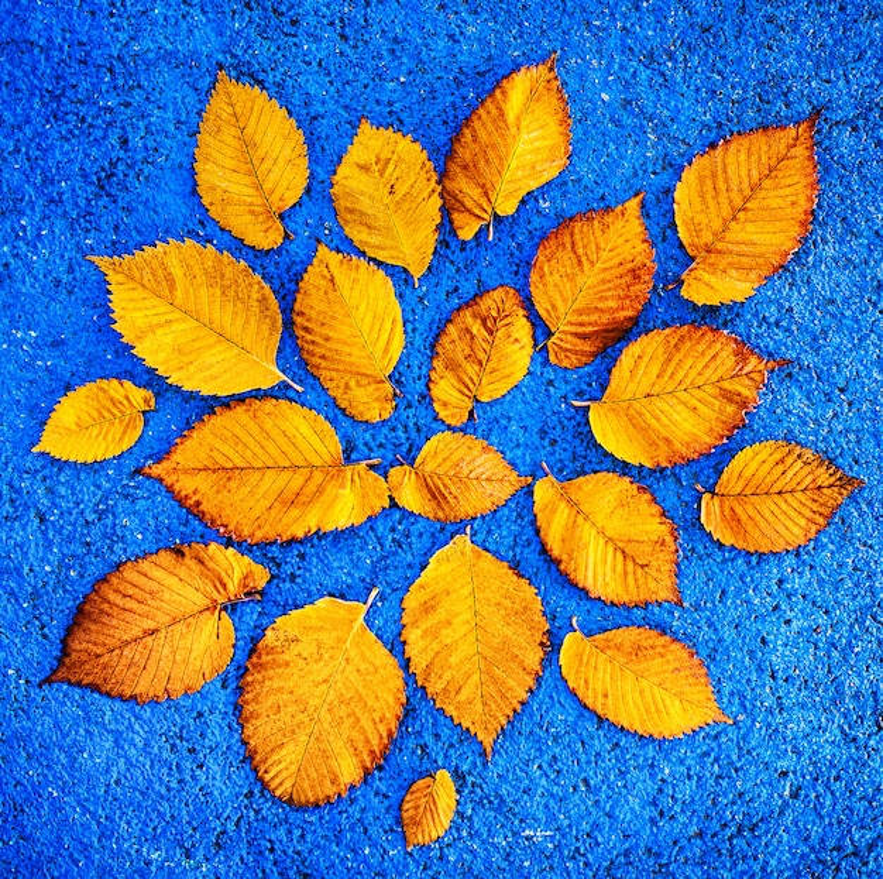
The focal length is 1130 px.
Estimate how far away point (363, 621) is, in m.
0.36
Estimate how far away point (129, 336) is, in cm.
34.9
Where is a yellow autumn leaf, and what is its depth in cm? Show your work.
Position in the image: (270, 473)
Edge pixels: (145, 467), (388, 493)
Apparent size = √((388 - 145)² + (493 - 467)²) = 244 px
True size ≈ 7.6 cm
Depth = focal length × true size / apparent size = 1130 × 7.6 / 244 = 35.2 cm
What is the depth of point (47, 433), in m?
0.36
